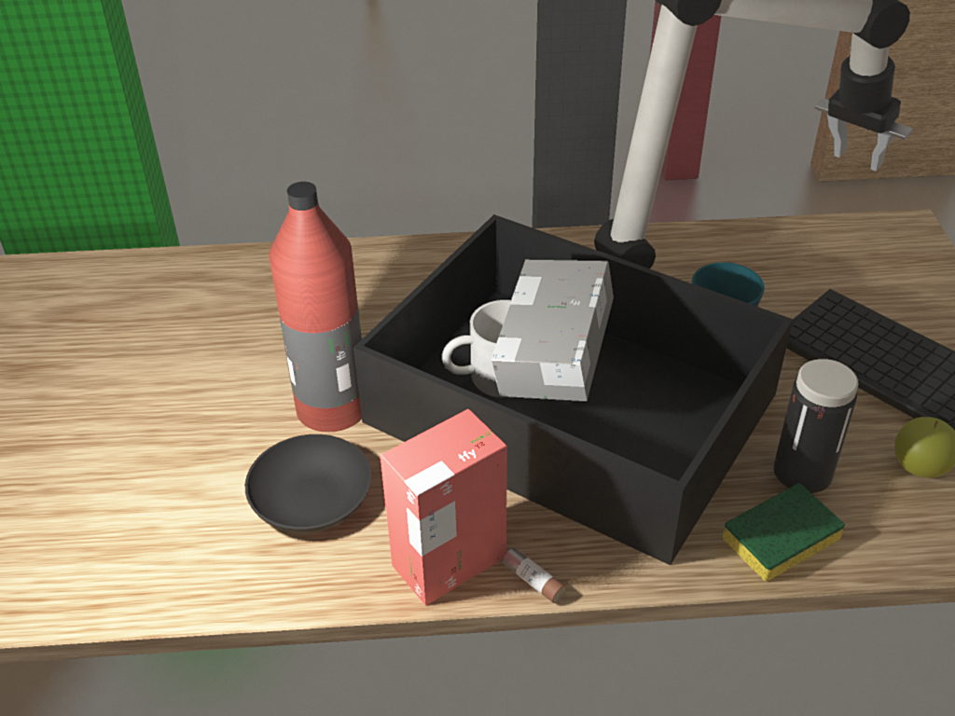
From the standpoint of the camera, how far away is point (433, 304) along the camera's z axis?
1.358 m

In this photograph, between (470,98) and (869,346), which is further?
(470,98)

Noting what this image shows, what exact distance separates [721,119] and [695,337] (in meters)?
2.462

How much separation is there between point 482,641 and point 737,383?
1028mm

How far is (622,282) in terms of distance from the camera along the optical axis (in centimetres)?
136.9

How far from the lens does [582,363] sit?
1.181 meters

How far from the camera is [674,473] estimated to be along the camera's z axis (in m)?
1.257

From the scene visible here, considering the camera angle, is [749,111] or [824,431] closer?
[824,431]

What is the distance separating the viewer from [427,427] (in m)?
1.258

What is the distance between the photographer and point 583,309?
4.040 feet

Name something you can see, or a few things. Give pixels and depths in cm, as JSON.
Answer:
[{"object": "keyboard", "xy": [878, 355], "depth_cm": 137.6}, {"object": "bowl", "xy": [308, 483], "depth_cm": 125.1}]

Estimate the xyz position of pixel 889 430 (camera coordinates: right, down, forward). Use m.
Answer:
(0.482, 0.085, 1.306)

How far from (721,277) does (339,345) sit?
1.661ft

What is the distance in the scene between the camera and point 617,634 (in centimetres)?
220.0

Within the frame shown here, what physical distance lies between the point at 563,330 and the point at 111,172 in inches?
53.93

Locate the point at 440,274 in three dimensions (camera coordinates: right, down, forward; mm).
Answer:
(-44, -101, 1347)

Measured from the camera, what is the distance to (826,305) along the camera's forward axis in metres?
1.449

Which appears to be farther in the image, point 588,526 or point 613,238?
point 613,238
